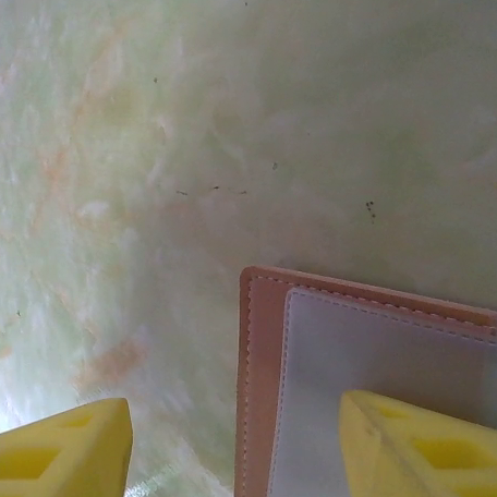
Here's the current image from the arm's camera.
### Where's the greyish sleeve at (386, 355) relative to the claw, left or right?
right

